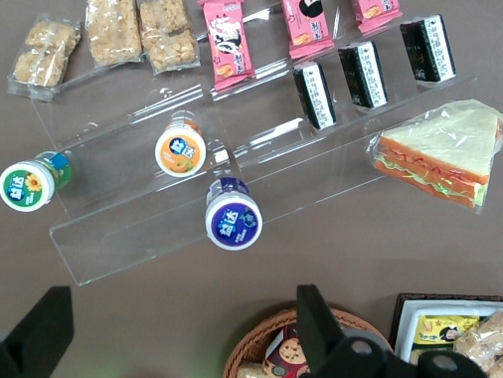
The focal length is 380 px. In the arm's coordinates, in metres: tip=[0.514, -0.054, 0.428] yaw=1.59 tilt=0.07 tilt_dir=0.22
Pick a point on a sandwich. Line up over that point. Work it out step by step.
Sandwich: at (440, 152)
Going straight down, the gripper lands at: (200, 158)
Error right in the picture ≈ 0.241 m
Error up in the picture ≈ 0.007 m
Picture right, in the arm's axes = (cos(yaw), sin(yaw)) = (cos(1.59), sin(1.59)) = (-0.019, 1.000)
Picture up, in the arm's axes = (-sin(yaw), cos(yaw)) = (-1.000, -0.019)
Move = error right × picture right + error up × picture up = 0.241 × (-0.019, 1.000) + 0.007 × (-1.000, -0.019) = (-0.012, 0.241) m
New position = tip + move = (0.514, -0.054) + (-0.012, 0.241) = (0.502, 0.187) m
Length of the move = √((-0.012)² + 0.241²) = 0.241 m
Lined up before the move (within 0.02 m)? 0.241 ≥ 0.02, so no
